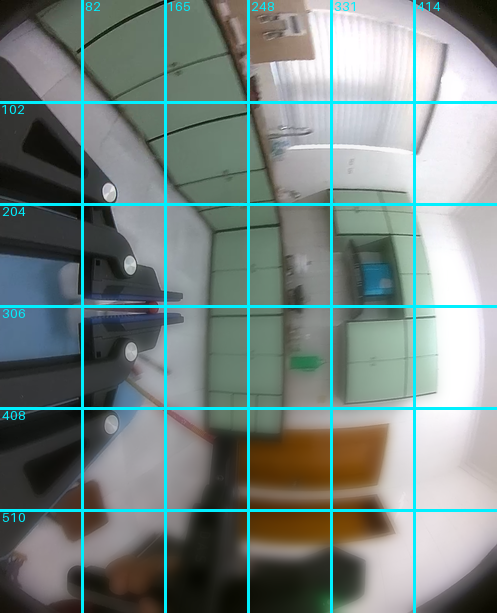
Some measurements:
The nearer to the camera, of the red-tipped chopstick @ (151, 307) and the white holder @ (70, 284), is the red-tipped chopstick.
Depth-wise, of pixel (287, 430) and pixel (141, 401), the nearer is pixel (141, 401).
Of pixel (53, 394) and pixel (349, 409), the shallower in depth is pixel (53, 394).
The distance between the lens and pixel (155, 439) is 1.32 m.
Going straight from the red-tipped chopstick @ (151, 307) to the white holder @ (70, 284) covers 0.33 m.
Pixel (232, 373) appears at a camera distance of 2.09 m.
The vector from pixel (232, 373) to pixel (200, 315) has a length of 0.62 m.
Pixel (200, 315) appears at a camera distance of 2.17 m.
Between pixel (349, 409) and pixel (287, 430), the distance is 0.73 m.
